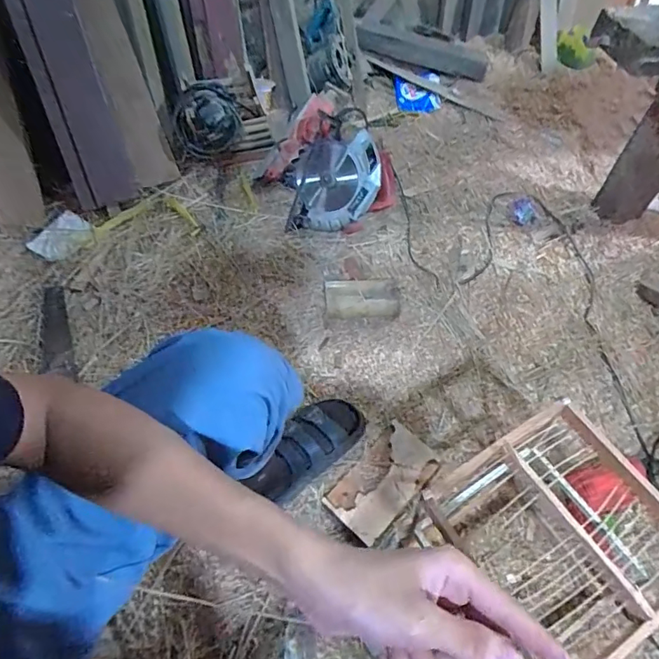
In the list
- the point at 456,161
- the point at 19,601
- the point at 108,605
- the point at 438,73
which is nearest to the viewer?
the point at 19,601

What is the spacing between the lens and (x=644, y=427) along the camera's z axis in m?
0.920

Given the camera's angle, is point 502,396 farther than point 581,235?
No

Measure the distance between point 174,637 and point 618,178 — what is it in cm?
129.2

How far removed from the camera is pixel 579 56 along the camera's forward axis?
1558mm

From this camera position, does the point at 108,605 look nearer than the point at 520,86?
Yes

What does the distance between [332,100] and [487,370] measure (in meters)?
0.956

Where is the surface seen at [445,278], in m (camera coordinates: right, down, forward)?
(0.277, -0.122, 1.136)

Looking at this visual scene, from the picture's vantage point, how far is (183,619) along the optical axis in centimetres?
76.3

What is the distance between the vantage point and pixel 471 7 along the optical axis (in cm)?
167.3

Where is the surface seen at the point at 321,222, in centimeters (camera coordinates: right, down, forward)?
(-1.6, -25.6, 114.5)

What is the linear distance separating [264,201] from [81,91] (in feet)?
1.616

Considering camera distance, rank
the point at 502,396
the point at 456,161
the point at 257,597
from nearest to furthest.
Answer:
1. the point at 257,597
2. the point at 502,396
3. the point at 456,161

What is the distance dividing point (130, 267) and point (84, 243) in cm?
14.9

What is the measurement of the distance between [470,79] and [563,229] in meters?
0.683

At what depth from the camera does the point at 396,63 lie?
1544mm

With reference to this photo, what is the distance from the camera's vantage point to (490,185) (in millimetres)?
1306

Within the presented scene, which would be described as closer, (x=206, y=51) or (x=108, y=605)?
(x=108, y=605)

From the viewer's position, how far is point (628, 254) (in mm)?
1107

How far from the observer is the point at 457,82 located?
1497 millimetres

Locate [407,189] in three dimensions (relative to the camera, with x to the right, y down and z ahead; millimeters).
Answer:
(208, -375, 1265)

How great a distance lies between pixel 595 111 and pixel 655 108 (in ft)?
2.084

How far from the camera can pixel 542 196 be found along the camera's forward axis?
129.8 centimetres
